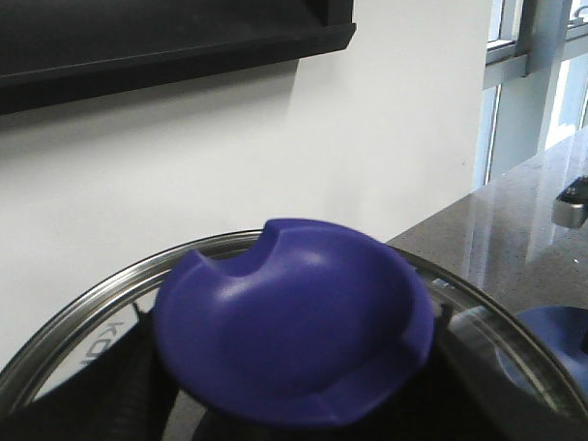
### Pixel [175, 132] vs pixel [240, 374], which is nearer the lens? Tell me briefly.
From the camera's viewpoint, the closer of pixel [175, 132] and pixel [240, 374] is pixel [240, 374].

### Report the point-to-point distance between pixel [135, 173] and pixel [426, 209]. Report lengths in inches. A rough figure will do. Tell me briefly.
The straight-line distance between pixel [135, 173] and pixel [426, 209] is 19 inches.

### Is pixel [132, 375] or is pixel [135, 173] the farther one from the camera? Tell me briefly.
Comparing how far pixel [132, 375] and pixel [135, 173] are from the camera, the farther is pixel [135, 173].

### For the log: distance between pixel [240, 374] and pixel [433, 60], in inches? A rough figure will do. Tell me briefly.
The 3D distance between pixel [240, 374] and pixel [433, 60] comes to 25 inches.

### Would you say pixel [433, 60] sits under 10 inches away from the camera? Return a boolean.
False

